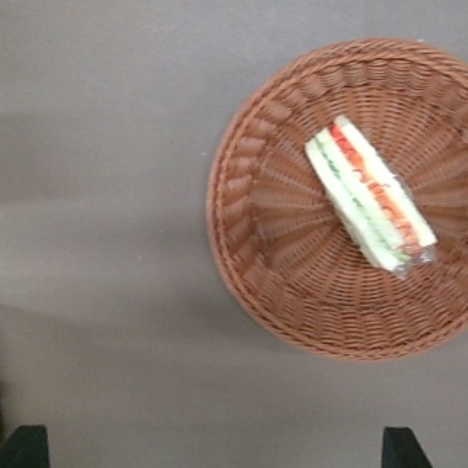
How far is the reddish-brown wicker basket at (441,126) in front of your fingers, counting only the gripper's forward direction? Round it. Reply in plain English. 39 centimetres more.
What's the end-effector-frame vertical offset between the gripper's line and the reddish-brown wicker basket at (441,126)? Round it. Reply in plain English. Should be 11 centimetres up.
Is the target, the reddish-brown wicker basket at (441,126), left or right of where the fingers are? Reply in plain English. The reddish-brown wicker basket at (441,126)? right.
